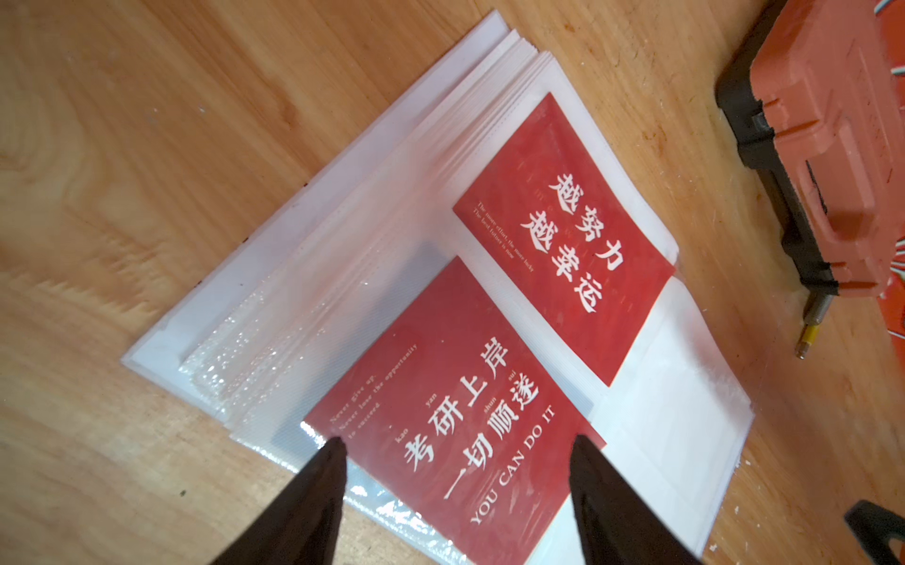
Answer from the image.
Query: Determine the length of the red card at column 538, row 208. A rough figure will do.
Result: 6 inches
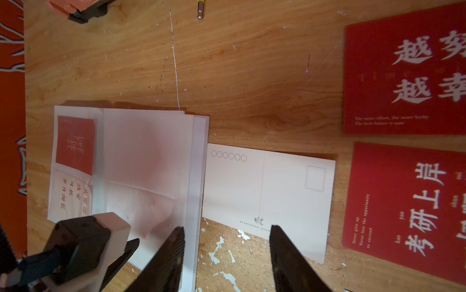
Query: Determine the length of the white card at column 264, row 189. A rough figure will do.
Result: 6 inches
